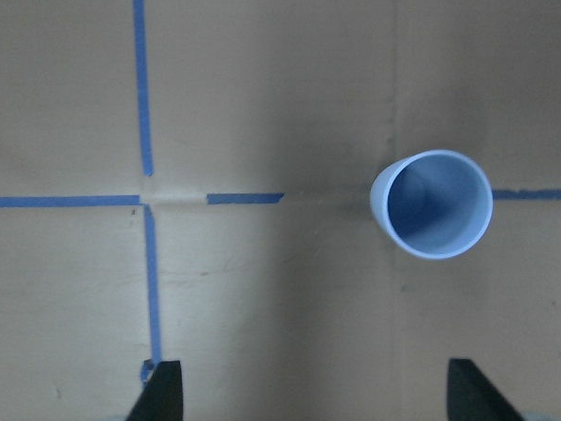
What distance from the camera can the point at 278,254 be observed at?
0.42 meters

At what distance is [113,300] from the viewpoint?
1.402 ft

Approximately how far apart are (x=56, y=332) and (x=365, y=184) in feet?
1.10

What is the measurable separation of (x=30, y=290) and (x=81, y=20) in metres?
0.26

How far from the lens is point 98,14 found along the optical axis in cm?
39.8

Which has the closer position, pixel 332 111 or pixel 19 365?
pixel 332 111

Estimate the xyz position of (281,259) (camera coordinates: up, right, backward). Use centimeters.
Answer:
(-4.7, 0.1, -42.2)

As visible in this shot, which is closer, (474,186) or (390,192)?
(474,186)

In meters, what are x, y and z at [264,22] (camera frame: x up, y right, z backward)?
(0.173, -0.015, -0.398)

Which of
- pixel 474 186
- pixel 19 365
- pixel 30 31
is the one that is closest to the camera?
pixel 474 186

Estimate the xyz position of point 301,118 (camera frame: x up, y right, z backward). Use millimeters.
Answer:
(87, 19, -407)

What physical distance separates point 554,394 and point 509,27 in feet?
1.19

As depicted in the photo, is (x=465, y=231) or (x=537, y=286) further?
(x=537, y=286)

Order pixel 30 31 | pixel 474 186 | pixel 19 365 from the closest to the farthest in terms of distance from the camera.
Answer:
pixel 474 186 < pixel 30 31 < pixel 19 365

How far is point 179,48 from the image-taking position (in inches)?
15.78

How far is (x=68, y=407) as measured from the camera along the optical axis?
440 mm

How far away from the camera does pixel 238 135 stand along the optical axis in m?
0.41

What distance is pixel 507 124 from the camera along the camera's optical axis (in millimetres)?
406

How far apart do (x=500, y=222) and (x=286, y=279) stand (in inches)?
8.45

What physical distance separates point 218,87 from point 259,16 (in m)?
0.07

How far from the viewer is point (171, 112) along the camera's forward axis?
1.337ft

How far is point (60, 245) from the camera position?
1.384ft

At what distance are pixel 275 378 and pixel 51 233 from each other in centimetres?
26.1
